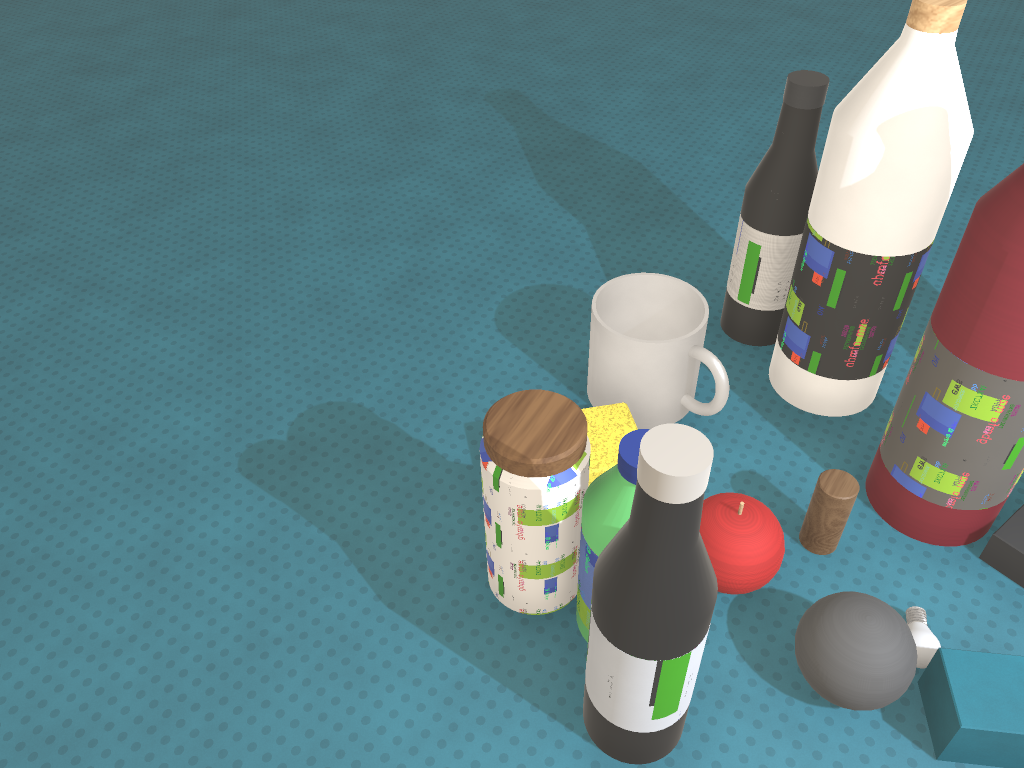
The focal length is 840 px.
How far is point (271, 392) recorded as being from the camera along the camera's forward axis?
28.28 inches

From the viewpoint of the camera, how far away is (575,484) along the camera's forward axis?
1.554 feet

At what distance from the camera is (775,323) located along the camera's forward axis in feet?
2.411

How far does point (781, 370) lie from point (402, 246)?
0.408 metres

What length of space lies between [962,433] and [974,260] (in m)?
0.114

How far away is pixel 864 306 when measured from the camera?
0.609m

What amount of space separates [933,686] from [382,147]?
83.5cm

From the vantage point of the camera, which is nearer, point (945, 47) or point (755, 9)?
point (945, 47)

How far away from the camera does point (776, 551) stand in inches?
20.92

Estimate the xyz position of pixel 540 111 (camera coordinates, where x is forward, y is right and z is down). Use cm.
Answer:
(111.3, 3.8, -36.1)

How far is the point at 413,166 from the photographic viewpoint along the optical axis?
1.009m

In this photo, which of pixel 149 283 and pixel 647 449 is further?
pixel 149 283

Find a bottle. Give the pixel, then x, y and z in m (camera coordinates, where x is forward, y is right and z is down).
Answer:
(874, 217), at (0.563, 0.243, -0.111)

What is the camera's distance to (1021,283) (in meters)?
0.450

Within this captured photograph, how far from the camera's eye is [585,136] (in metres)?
1.058

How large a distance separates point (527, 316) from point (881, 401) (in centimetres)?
31.5

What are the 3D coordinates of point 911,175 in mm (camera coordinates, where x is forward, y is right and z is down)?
(538, 255, -133)

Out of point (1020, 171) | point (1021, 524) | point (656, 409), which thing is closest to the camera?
point (1020, 171)
